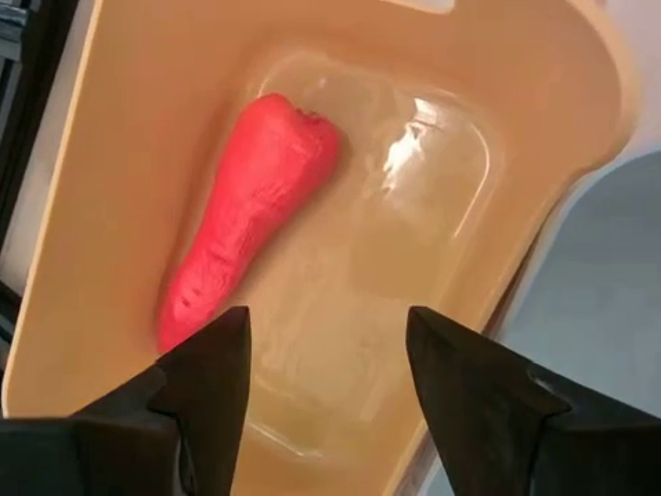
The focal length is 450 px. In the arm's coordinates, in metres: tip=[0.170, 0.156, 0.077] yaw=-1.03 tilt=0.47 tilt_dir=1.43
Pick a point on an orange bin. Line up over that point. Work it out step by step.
Orange bin: pixel (475, 94)
Where the gripper would land: (387, 286)
Offset right in the picture ≈ 0.033 m
Offset up in the picture ≈ 0.074 m
Picture right, in the arm's axes = (cos(yaw), sin(yaw)) = (cos(-1.03), sin(-1.03)) = (0.515, -0.857)
Picture up, in the arm's axes = (-sin(yaw), cos(yaw)) = (0.857, 0.515)
Move = offset right × picture right + offset up × picture up = 0.033 × (0.515, -0.857) + 0.074 × (0.857, 0.515) = (0.080, 0.010) m
Target = tip + move = (0.170, 0.156) + (0.080, 0.010) = (0.250, 0.166) m
Distance to move = √(0.080² + 0.010²) = 0.081 m
Already lined up (within 0.02 m)? 0.081 ≥ 0.02, so no
